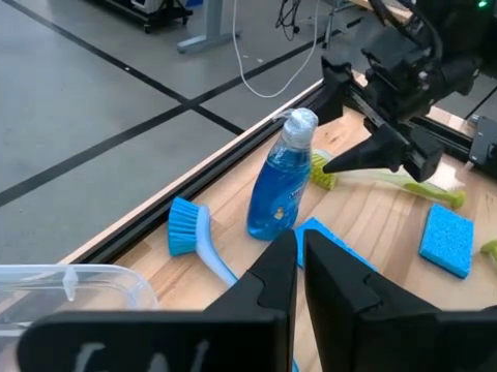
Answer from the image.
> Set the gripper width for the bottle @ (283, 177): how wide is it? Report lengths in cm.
4.9 centimetres
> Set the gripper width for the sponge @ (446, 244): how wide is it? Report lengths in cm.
6.6 centimetres
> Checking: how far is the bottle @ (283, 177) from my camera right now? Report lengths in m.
0.345 metres
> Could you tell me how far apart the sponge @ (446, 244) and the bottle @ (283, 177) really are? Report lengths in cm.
25.9 centimetres
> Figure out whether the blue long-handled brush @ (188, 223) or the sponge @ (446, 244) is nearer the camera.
the blue long-handled brush
